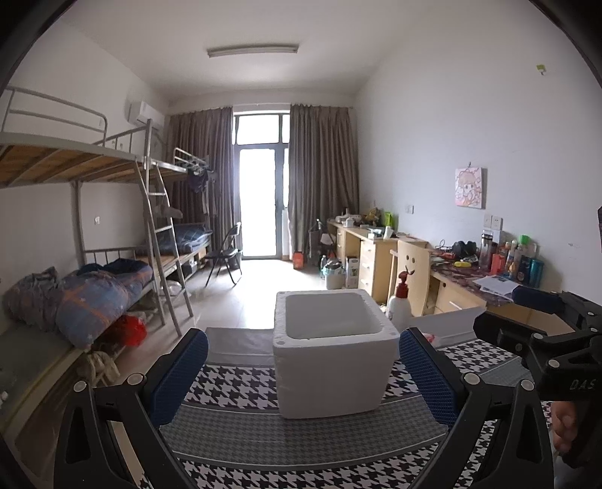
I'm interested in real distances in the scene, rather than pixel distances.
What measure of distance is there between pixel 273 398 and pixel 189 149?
4.036 meters

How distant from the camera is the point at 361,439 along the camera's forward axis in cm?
26.7

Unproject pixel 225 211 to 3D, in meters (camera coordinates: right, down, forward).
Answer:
(-1.242, -0.818, 3.543)

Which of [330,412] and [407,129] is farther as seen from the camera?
[407,129]

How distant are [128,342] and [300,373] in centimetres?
172.2

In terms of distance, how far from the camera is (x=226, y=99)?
122.21 inches

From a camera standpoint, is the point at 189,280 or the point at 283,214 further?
the point at 283,214

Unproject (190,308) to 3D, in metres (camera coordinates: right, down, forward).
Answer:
(-1.080, 0.448, 2.025)

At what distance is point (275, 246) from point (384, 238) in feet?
7.835

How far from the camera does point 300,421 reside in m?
0.310

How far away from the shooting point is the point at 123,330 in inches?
51.17

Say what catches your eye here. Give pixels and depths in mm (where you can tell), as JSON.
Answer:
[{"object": "black-and-white houndstooth cloth", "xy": [240, 380], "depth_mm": 400}, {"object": "white foam box", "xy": [331, 361], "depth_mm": 279}, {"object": "small red packet", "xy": [432, 338]}]

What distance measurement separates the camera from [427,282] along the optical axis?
111.0 centimetres

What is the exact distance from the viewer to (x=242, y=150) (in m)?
3.537

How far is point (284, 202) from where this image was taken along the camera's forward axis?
12.589 ft

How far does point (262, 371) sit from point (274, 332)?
0.619ft

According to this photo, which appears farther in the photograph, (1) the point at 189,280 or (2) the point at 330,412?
(1) the point at 189,280

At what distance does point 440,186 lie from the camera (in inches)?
65.92
